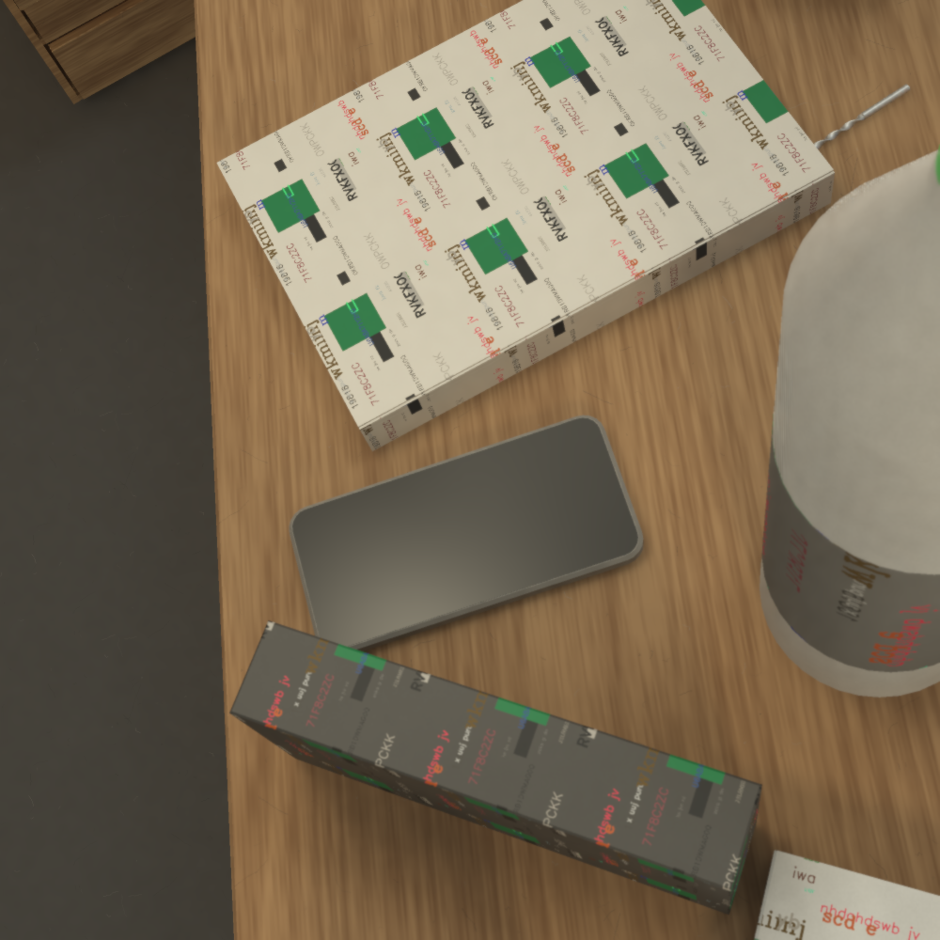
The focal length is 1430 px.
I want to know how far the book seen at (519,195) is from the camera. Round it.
63 cm.
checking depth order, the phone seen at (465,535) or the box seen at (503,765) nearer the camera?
The box.
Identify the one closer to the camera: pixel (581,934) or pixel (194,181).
Pixel (581,934).
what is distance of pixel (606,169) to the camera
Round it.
63 cm.
